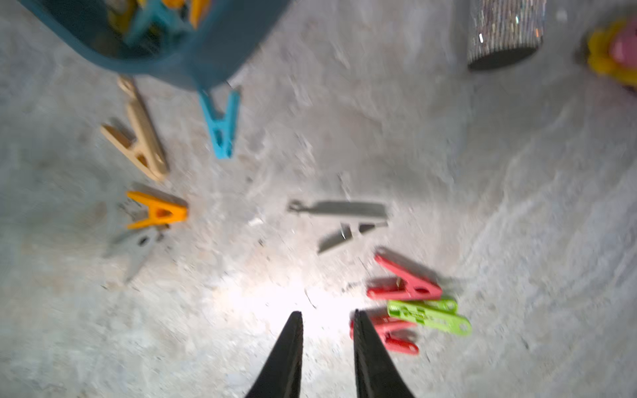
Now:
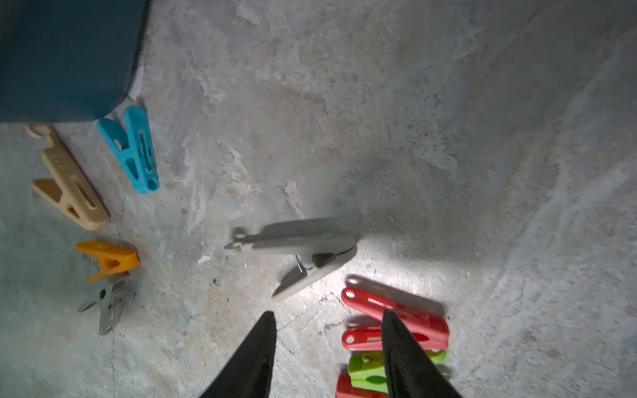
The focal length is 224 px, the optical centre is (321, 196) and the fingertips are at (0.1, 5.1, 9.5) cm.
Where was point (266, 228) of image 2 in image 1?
[319, 203]
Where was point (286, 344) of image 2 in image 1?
[313, 299]
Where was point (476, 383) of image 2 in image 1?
[446, 329]
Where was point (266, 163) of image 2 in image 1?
[331, 156]
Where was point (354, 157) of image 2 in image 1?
[393, 164]
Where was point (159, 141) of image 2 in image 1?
[243, 121]
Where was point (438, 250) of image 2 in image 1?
[435, 234]
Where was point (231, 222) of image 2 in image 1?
[289, 194]
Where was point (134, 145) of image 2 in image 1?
[229, 119]
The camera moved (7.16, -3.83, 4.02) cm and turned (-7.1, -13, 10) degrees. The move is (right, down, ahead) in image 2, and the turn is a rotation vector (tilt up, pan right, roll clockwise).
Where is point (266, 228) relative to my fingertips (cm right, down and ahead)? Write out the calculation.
Same point in image 1: (319, 203)
Lens distortion: small
Without the rotation = (319, 203) rotated by (7.1, 13, -10) degrees = (369, 171)
Shift in x = 369 - 266 = 103 px
Pixels from centre = 369 - 321 = 48 px
Depth = (focal length · move right - pixels from centre · move ahead) / shift = (224 · 7.16 - 48 · 4.02) / 103 = (1603.84 - 192.96) / 103 = 1410.88 / 103 = 13.7 cm
Right of the camera ≈ -3.3 cm
Down from the camera ≈ 1.8 cm
Offset = (right, down, depth) - fingertips = (-3.3, 1.8, 13.7) - (0.1, 5.1, 9.5) = (-3.4, -3.3, 4.2) cm
Is that point where the fingertips would close? no
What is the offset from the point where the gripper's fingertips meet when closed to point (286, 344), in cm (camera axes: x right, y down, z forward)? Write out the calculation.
Same point in image 1: (313, 299)
Lens distortion: small
Without the rotation = (313, 299) rotated by (7.1, 13, -10) degrees = (379, 265)
Shift in x = 379 - 286 = 93 px
Pixels from centre = 379 - 321 = 58 px
Depth = (focal length · move right - pixels from centre · move ahead) / shift = (224 · 7.16 - 58 · 4.02) / 93 = (1603.84 - 233.16) / 93 = 1370.68 / 93 = 14.7 cm
Right of the camera ≈ -2.3 cm
Down from the camera ≈ 9.0 cm
Offset = (right, down, depth) - fingertips = (-2.3, 9.0, 14.7) - (0.1, 5.1, 9.5) = (-2.4, 3.9, 5.2) cm
Is that point where the fingertips would close? no
